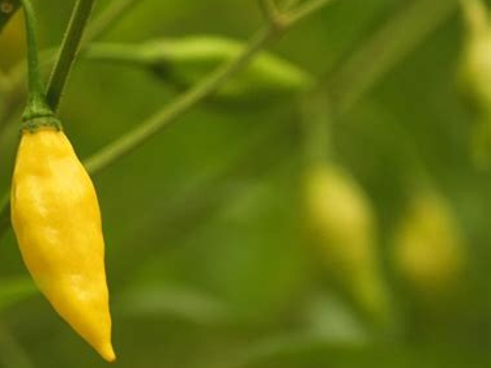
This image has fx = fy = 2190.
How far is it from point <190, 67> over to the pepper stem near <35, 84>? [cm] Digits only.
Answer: 16.7
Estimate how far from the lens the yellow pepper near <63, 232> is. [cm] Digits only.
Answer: 48.2
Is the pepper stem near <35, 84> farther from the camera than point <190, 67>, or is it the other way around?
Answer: point <190, 67>
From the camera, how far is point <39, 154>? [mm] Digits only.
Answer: 487
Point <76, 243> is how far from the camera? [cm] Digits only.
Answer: 48.1
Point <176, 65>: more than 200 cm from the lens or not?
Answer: no
